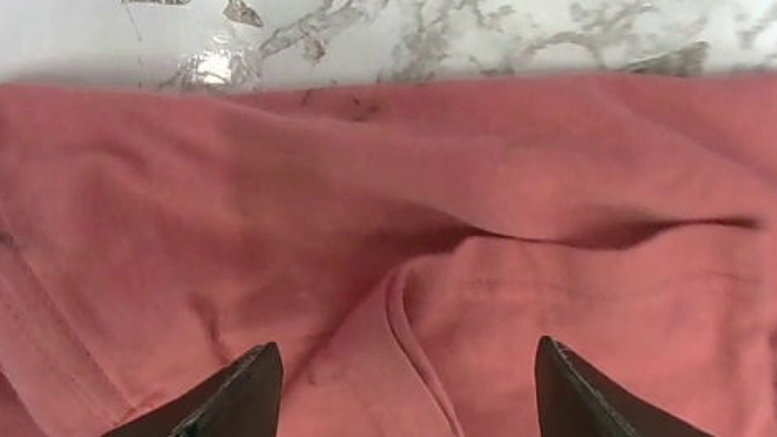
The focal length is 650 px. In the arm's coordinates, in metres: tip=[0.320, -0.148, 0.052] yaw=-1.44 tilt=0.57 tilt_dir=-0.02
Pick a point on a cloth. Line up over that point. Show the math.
Cloth: at (719, 238)
Spot straight below the gripper: (398, 329)
Gap right in the image ≈ 0.087 m
Gap up in the image ≈ 0.020 m
Image right, in the arm's axes = (cos(yaw), sin(yaw)) = (cos(-1.44), sin(-1.44)) = (0.130, -0.991)
Image up, in the arm's axes = (-sin(yaw), cos(yaw)) = (0.991, 0.130)
Move = gap right × image right + gap up × image up = 0.087 × (0.130, -0.991) + 0.020 × (0.991, 0.130) = (0.031, -0.084) m
Target = tip + move = (0.320, -0.148) + (0.031, -0.084) = (0.351, -0.232) m
Distance to move = √(0.031² + (-0.084)²) = 0.090 m
Lined up before the move (within 0.02 m)? 0.090 ≥ 0.02, so no
